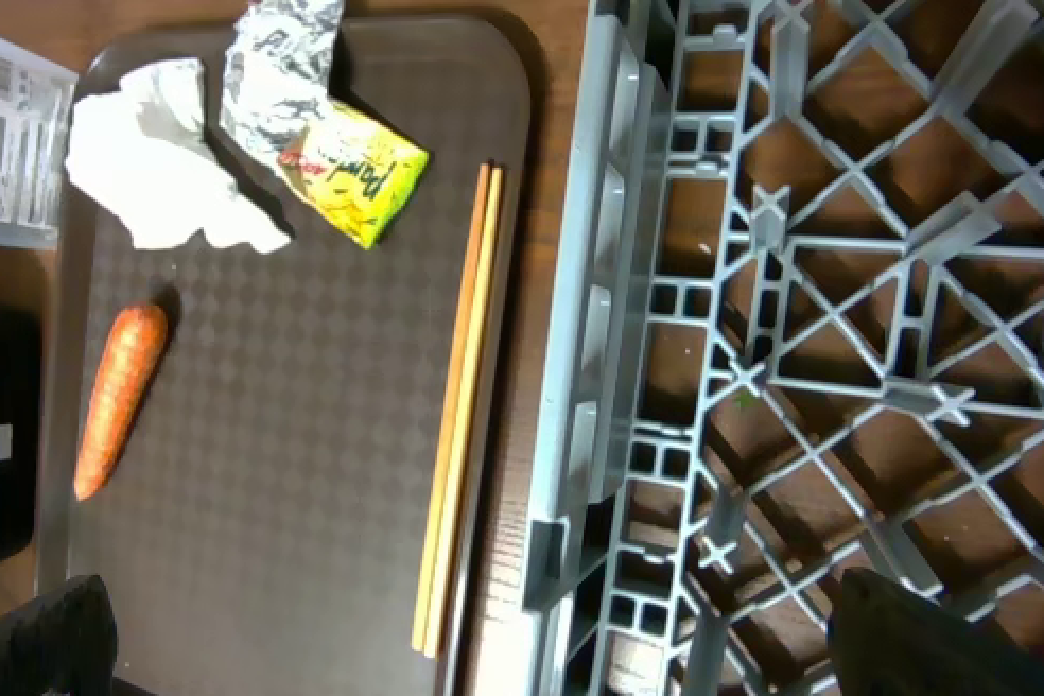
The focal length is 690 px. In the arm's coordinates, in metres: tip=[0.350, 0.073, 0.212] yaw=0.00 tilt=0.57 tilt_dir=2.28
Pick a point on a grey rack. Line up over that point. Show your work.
Grey rack: pixel (644, 145)
Going straight down, the gripper lands at: (674, 461)
Offset right in the image ≈ -0.007 m
Offset up in the image ≈ 0.121 m
Image right, in the arm's axes = (cos(yaw), sin(yaw)) = (cos(0.00), sin(0.00)) = (1.000, 0.000)
Image up, in the arm's axes = (-sin(yaw), cos(yaw)) = (0.000, 1.000)
Move = offset right · image right + offset up · image up = -0.007 · (1.000, 0.000) + 0.121 · (0.000, 1.000) = (-0.007, 0.121) m
Goal = tip + move = (0.350, 0.073) + (-0.007, 0.121) = (0.343, 0.194) m
Distance to move = √((-0.007)² + 0.121²) = 0.121 m
Lined up already (within 0.02 m)? 0.121 ≥ 0.02, so no
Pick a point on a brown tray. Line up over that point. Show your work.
Brown tray: pixel (247, 533)
Going straight down, the gripper lands at: (674, 461)
Offset right in the image ≈ -0.235 m
Offset up in the image ≈ -0.055 m
Image right, in the arm's axes = (cos(yaw), sin(yaw)) = (cos(0.00), sin(0.00)) = (1.000, 0.000)
Image up, in the arm's axes = (-sin(yaw), cos(yaw)) = (0.000, 1.000)
Move = offset right · image right + offset up · image up = -0.235 · (1.000, 0.000) + (-0.055) · (0.000, 1.000) = (-0.235, -0.055) m
Goal = tip + move = (0.350, 0.073) + (-0.235, -0.055) = (0.115, 0.018) m
Distance to move = √((-0.235)² + (-0.055)²) = 0.241 m
Lined up already (within 0.02 m)? 0.241 ≥ 0.02, so no
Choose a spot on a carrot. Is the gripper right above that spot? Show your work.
Carrot: pixel (134, 346)
Going straight down, the gripper lands at: (674, 461)
Offset right in the image ≈ -0.294 m
Offset up in the image ≈ 0.050 m
Image right, in the arm's axes = (cos(yaw), sin(yaw)) = (cos(0.00), sin(0.00)) = (1.000, 0.000)
Image up, in the arm's axes = (-sin(yaw), cos(yaw)) = (0.000, 1.000)
Move = offset right · image right + offset up · image up = -0.294 · (1.000, 0.000) + 0.050 · (0.000, 1.000) = (-0.294, 0.050) m
Goal = tip + move = (0.350, 0.073) + (-0.294, 0.050) = (0.056, 0.123) m
Distance to move = √((-0.294)² + 0.050²) = 0.298 m
Lined up (within 0.02 m)? 0.298 ≥ 0.02, so no
